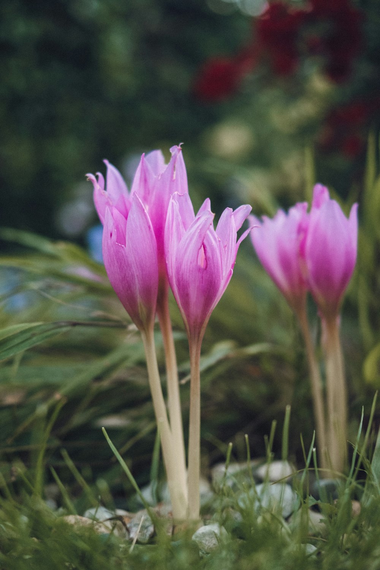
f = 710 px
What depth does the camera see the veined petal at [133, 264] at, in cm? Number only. 29.1
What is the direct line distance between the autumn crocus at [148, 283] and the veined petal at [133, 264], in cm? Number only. 1.0
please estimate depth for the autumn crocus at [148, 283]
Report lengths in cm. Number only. 29.4
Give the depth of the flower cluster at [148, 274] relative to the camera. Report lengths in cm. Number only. 29.2
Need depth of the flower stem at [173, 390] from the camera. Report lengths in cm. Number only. 31.2
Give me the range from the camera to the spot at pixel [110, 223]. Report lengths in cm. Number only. 29.1
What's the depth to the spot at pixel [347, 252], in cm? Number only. 33.1
